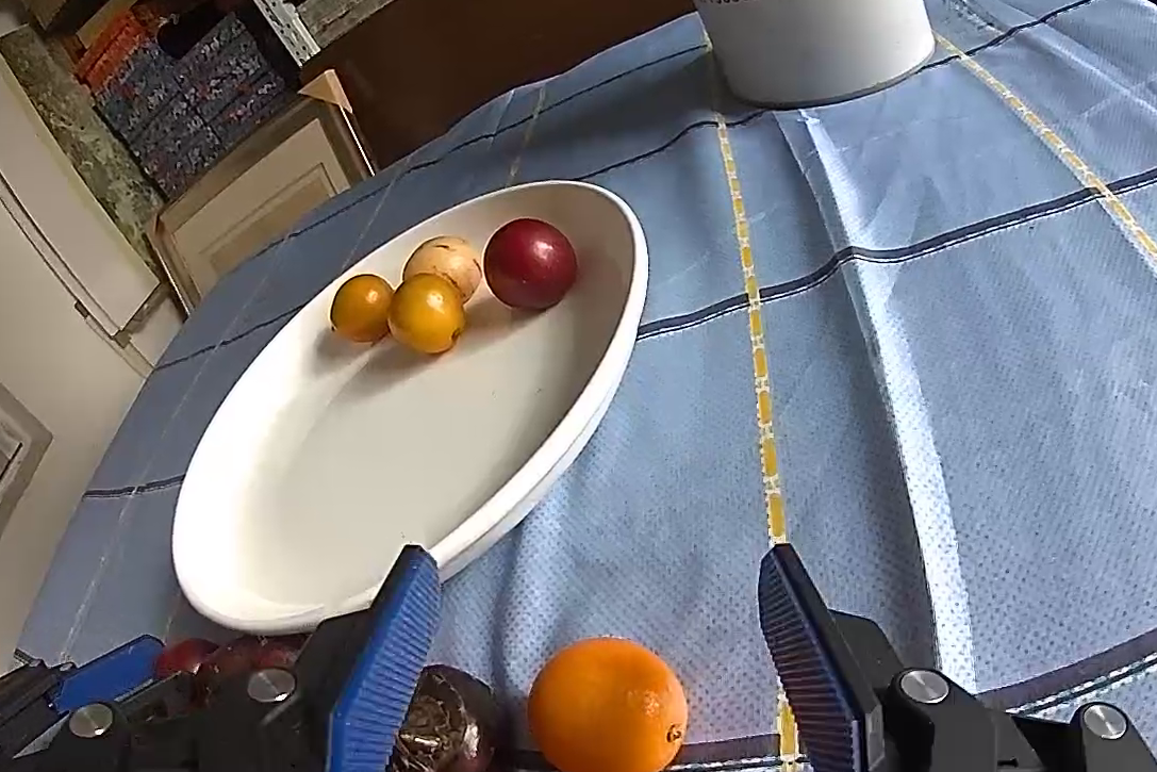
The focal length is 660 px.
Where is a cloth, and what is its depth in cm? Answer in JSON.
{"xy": [1103, 345], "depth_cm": 15.7}
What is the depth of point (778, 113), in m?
0.341
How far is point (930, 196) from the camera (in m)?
0.239
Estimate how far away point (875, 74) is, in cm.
31.2
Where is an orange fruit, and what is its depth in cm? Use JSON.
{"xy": [606, 710], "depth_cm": 13.2}
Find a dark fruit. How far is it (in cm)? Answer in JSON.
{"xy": [451, 725], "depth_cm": 15.1}
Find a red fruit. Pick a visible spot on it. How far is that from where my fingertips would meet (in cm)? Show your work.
Where the fingertips would meet: pixel (607, 572), depth ~ 12.9 cm
Red fruit: pixel (529, 253), depth ~ 27.4 cm
Forward = object depth - fingertip depth = 27.4 - 12.9 = 14.5 cm
Right of the fingertips ~ -3.2 cm
Down from the fingertips ~ -9.5 cm
Distance = sqrt(forward**2 + right**2 + down**2) = sqrt(14.5**2 + (-3.2)**2 + (-9.5)**2) = 17.6 cm
